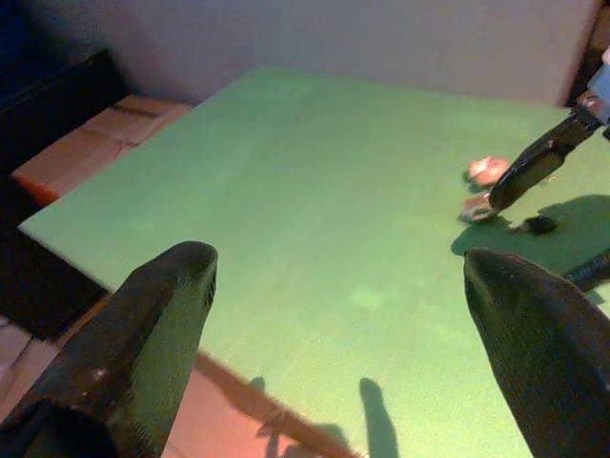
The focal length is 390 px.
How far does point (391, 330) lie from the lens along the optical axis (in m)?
0.288

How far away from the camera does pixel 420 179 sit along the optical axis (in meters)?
0.400

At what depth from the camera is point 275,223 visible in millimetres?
381

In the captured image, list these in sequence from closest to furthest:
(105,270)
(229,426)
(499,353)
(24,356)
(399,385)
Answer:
(499,353)
(399,385)
(105,270)
(229,426)
(24,356)

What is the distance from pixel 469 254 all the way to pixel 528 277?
0.070 feet

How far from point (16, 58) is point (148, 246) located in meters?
0.799

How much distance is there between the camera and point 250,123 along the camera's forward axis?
0.526 metres

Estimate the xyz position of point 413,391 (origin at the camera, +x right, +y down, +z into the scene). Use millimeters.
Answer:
(69, 106, 255)

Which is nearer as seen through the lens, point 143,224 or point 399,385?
point 399,385

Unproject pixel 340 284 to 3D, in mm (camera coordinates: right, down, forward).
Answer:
(26, 44, 322)

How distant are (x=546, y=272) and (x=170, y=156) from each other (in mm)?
486

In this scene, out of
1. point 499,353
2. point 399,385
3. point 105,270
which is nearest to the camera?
point 499,353

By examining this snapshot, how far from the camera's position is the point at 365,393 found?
0.848 feet

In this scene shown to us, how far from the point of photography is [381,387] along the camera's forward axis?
26.0 cm

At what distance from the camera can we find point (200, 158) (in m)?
0.480

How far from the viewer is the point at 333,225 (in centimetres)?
37.1

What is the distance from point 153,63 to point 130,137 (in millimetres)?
181

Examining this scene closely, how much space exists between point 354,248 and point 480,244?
109 millimetres

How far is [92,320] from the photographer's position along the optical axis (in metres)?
0.065

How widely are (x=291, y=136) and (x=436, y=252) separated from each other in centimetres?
24.7

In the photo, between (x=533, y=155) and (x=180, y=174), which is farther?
(x=180, y=174)

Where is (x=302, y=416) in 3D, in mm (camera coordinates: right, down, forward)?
(-4, 121, 253)

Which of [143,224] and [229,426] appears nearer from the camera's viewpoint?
[143,224]
